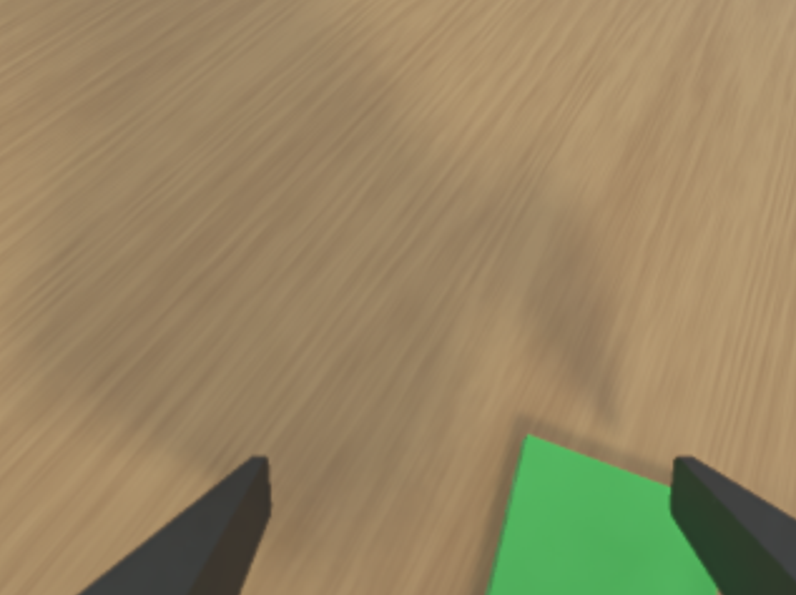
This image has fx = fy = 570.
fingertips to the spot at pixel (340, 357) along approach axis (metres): 0.028
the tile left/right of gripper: right
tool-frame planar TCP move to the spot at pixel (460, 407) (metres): left 0.001 / up 0.006
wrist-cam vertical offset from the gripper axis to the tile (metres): down 0.022
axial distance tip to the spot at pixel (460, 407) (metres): 0.023
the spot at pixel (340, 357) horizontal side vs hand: left
